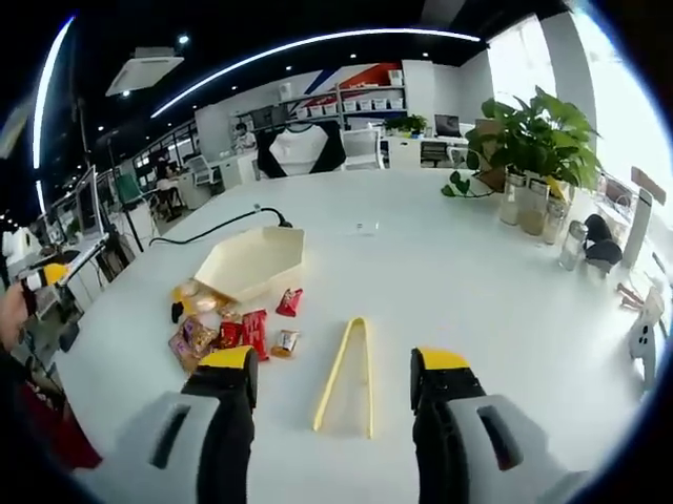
point [383, 204] distance to camera: 56.7 centimetres
point [426, 89] observed depth: 338.4 centimetres
sensor-to-point [267, 361] distance: 22.2 centimetres
point [371, 238] camera depth: 42.4 centimetres
which nearer point [411, 133] vs point [205, 122]: point [411, 133]
d(point [383, 204], point [205, 122]): 602.3 centimetres
point [402, 336] camera range: 23.0 centimetres
